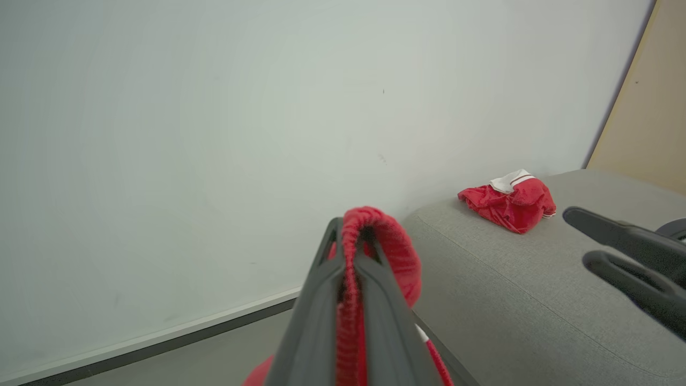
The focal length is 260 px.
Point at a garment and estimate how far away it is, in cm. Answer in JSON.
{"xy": [511, 201], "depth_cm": 53.6}
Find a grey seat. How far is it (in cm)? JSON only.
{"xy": [537, 326], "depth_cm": 40.9}
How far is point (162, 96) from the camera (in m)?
0.426
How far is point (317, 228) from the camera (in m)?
0.695
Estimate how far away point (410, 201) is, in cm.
82.9
